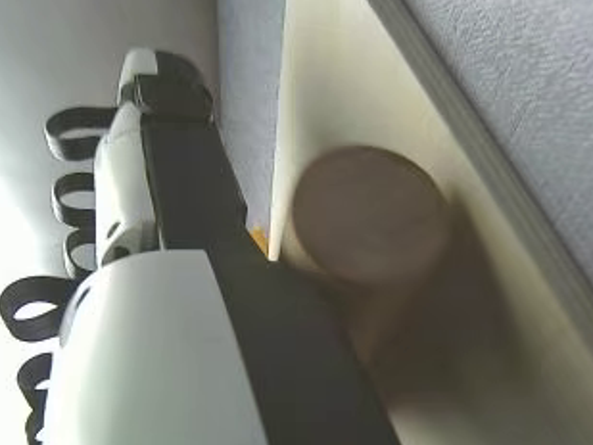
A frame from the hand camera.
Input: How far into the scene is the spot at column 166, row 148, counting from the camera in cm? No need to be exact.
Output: From where the picture was taken, the spot at column 166, row 148 is about 11 cm away.
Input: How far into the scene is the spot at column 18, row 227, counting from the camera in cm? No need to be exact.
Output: From where the picture was taken, the spot at column 18, row 227 is about 31 cm away.
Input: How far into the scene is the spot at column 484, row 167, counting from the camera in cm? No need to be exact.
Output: From where the picture was taken, the spot at column 484, row 167 is about 10 cm away.
